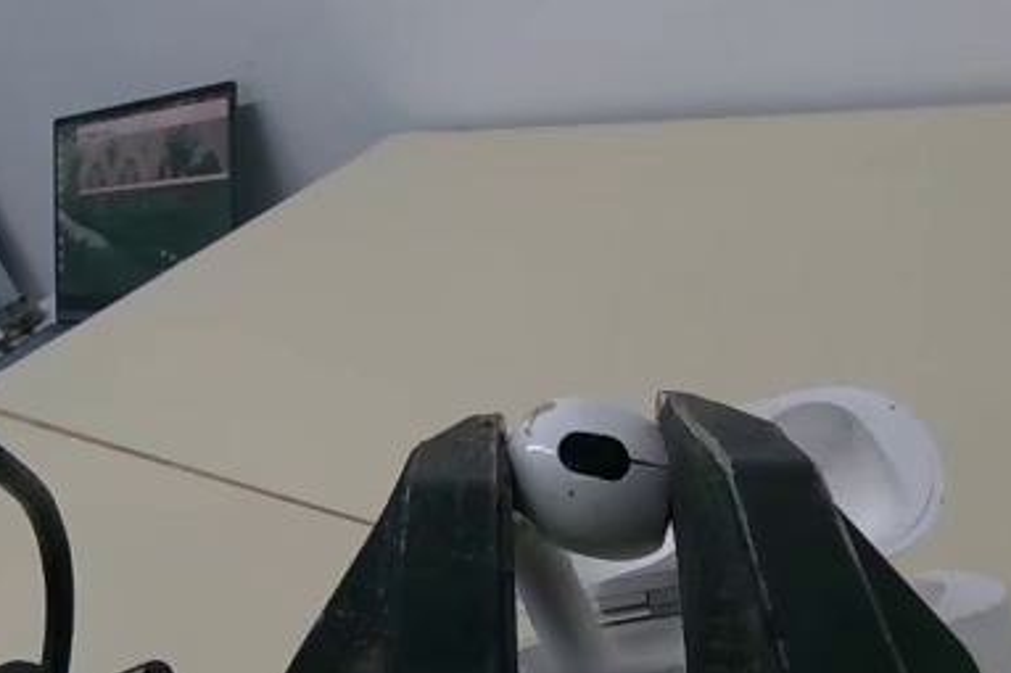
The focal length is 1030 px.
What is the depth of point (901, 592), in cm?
6.7
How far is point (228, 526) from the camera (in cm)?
42.7
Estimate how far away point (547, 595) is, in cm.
9.7
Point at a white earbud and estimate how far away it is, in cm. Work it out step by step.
Pixel: (589, 465)
Edge pixels: (587, 399), (587, 669)
Span in pixels = 669 - 399 = 270 px
Physical span ≈ 2.6 cm
Depth = focal length * physical span / span in pixels = 1030 * 2.6 / 270 = 9.9 cm
